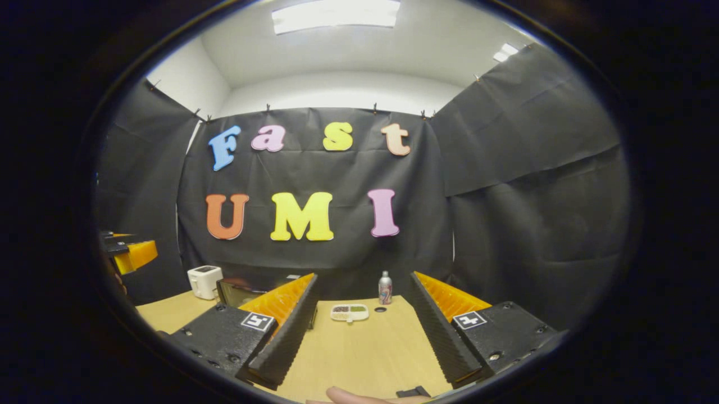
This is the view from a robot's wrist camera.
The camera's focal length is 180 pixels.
1. What's farther from the viewpoint: the bottle located at (385,287) or the white dish located at (349,312)?
The bottle
2. Between the small dark disc located at (380,308) and the bottle located at (385,287), how far is it?
About 0.121 m
3. Distance of the spot at pixel (305,97) from the lens?
About 1.161 m
4. What's the depth to the spot at pixel (241,188)?
About 0.935 m
5. Quick one: depth of the spot at pixel (481,97)?
About 0.701 m
6. Where along the depth axis is the small dark disc located at (380,308), counting from the camera?
About 0.704 m
7. How far is the spot at pixel (241,188) to the white dish located at (349,312)?
About 0.971 m
